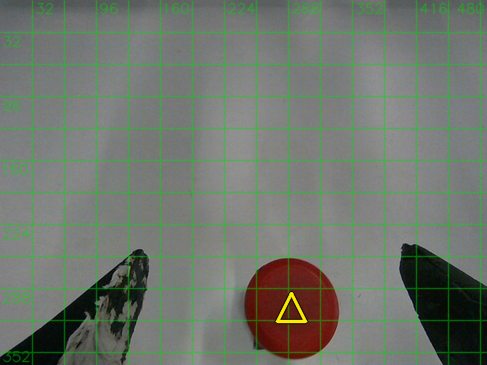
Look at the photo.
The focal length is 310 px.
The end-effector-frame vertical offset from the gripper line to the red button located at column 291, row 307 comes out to 3.6 centimeters down.
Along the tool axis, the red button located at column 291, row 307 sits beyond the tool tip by 0.9 centimeters.
